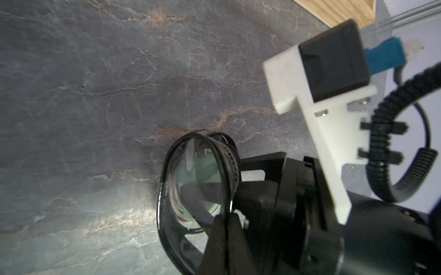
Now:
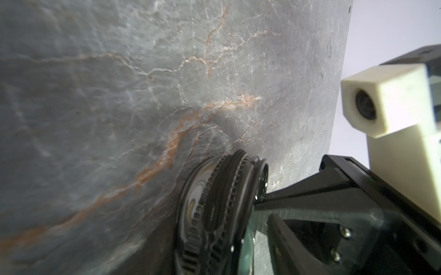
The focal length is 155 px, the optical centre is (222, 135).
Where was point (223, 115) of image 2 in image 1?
[250, 114]
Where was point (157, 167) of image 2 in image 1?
[216, 126]
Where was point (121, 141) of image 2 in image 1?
[206, 110]
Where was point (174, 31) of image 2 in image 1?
[232, 73]
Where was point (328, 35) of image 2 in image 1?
hidden
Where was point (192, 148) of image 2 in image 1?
[232, 125]
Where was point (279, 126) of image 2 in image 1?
[294, 138]
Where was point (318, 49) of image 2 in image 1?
hidden
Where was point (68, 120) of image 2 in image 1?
[195, 97]
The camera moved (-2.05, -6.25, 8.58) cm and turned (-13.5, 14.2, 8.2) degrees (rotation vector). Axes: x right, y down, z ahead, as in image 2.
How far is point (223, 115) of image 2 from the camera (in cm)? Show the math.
In image 1: (250, 114)
Lens distortion: small
Without the rotation = (250, 114) rotated by (13.5, -14.2, -8.2) degrees = (206, 74)
Parallax in y = 74 - 115 = -41 px
Pixels from centre = 74 - 135 = -61 px
Depth = (focal length × move down - pixels from centre × move ahead) / parallax = (155 × (-6.25) - (-61) × 8.58) / (-41) = (-968.75 - (-523.38)) / (-41) = -445.37 / (-41) = 10.9 cm
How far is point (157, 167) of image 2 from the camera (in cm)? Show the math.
In image 1: (216, 126)
Lens distortion: small
Without the rotation = (216, 126) rotated by (13.5, -14.2, -8.2) degrees = (171, 91)
Parallax in y = 91 - 167 = -76 px
Pixels from centre = 91 - 135 = -44 px
Depth = (focal length × move down - pixels from centre × move ahead) / parallax = (155 × (-6.25) - (-44) × 8.58) / (-76) = (-968.75 - (-377.52)) / (-76) = -591.23 / (-76) = 7.8 cm
